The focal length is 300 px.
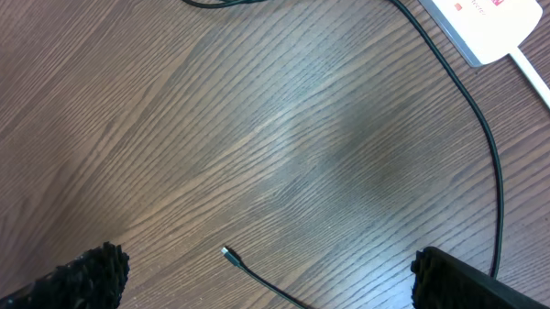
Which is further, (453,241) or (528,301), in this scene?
(453,241)

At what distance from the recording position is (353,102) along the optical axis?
1.037ft

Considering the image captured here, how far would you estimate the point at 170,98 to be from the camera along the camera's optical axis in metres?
0.354

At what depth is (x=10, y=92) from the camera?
39.5cm

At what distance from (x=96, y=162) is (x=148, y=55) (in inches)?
6.14

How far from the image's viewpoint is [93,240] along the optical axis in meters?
0.405

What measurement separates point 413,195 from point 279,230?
15.5 cm

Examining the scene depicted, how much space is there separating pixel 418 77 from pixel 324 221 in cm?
18.4

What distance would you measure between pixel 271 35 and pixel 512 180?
29.1cm

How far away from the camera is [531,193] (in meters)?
0.297

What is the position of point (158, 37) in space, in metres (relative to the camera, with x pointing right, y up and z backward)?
(-0.137, 0.137, -0.345)

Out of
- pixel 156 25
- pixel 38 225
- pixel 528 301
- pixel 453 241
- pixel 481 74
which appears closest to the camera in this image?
pixel 528 301

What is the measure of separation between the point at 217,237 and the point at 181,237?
0.159ft

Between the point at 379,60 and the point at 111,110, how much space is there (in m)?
0.322

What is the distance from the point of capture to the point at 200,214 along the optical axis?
369mm

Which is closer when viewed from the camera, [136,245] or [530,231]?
[530,231]

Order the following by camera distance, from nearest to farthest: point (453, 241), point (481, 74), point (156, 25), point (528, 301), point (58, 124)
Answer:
1. point (528, 301)
2. point (481, 74)
3. point (453, 241)
4. point (156, 25)
5. point (58, 124)

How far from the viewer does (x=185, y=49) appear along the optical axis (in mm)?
341

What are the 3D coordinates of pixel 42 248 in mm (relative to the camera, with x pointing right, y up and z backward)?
(-333, -134, -423)

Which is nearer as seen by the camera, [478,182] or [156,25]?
[478,182]

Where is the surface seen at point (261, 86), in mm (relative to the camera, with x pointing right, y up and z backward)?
(-15, 76, -332)

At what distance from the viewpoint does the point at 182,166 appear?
364mm

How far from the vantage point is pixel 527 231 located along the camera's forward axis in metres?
0.303
